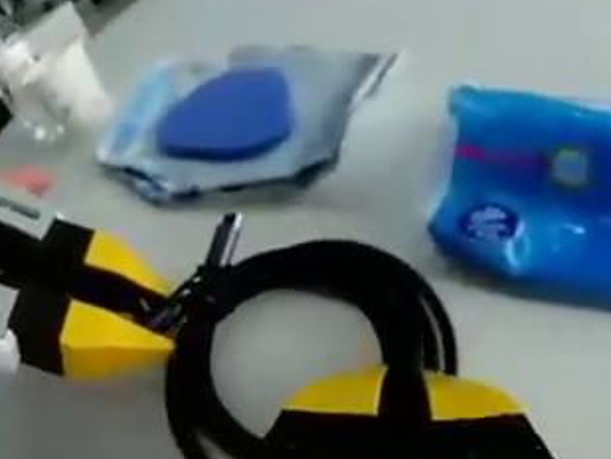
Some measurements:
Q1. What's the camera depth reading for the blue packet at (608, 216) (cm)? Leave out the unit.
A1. 12.2

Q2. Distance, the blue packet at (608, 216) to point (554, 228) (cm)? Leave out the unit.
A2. 2.2

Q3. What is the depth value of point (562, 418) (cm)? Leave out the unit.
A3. 10.3

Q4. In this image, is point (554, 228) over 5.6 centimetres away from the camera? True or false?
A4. true

